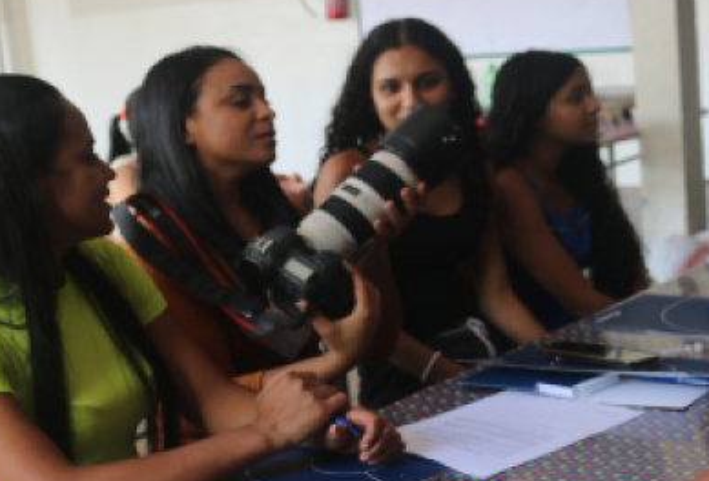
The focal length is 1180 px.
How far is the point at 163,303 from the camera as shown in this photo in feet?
5.60

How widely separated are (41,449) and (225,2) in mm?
6817

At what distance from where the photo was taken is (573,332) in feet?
6.75

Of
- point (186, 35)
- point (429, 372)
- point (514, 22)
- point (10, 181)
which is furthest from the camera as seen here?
point (186, 35)

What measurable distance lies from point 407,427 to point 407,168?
1.38 ft

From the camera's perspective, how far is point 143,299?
168 centimetres

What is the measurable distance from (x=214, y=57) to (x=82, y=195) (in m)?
0.63

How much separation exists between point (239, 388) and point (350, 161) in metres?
0.80

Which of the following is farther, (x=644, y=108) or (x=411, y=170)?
(x=644, y=108)

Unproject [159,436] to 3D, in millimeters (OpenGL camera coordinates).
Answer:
(-285, -286, -1712)

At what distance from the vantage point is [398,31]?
246 cm

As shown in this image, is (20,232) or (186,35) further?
(186,35)

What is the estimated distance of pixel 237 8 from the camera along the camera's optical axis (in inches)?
308

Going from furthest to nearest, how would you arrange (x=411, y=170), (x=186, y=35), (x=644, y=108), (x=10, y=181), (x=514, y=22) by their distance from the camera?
(x=186, y=35) > (x=514, y=22) > (x=644, y=108) > (x=411, y=170) > (x=10, y=181)

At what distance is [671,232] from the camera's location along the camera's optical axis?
4.43 metres

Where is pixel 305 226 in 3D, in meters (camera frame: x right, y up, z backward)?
(-0.07, 0.02, -1.70)

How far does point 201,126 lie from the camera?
6.67 feet

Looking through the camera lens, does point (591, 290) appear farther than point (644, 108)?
No

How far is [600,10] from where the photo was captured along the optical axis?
5.30m

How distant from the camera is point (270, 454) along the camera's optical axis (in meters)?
1.40

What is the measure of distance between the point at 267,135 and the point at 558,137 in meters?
0.88

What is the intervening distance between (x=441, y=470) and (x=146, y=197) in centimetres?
76

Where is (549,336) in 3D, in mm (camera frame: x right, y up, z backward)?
(333, -164, -2010)
